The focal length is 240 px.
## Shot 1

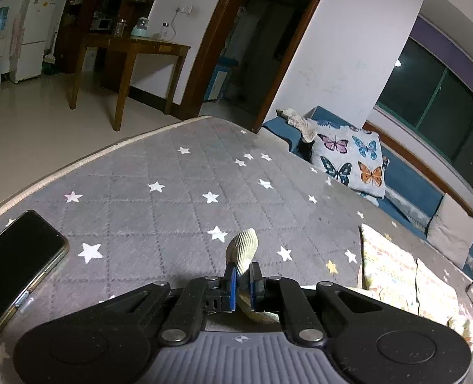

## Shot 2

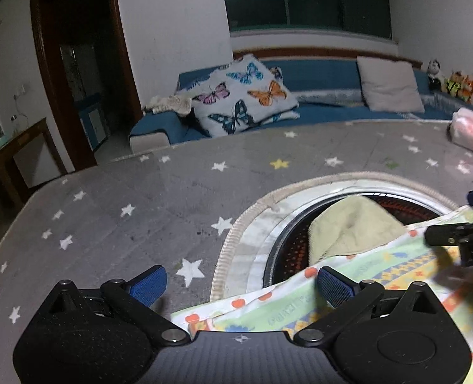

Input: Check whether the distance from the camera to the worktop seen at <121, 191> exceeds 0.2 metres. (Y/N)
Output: Y.
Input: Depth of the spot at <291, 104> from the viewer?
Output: ~1.36 metres.
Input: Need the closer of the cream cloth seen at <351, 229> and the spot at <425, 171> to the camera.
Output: The cream cloth seen at <351, 229>.
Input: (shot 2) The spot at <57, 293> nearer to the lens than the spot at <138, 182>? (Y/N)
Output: Y.
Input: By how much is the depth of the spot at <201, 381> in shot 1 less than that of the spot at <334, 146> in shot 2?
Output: 0.30 metres.
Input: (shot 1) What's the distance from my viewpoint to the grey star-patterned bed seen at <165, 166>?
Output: ~0.37 metres.
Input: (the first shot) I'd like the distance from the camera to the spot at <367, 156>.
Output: ~1.45 metres.
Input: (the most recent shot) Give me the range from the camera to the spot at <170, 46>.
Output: ~1.48 metres.
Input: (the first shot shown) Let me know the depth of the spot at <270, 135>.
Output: ~1.24 metres.
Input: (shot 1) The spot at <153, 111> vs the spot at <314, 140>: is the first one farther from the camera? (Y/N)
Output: Y.
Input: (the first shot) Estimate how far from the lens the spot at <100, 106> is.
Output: ~2.05 metres.
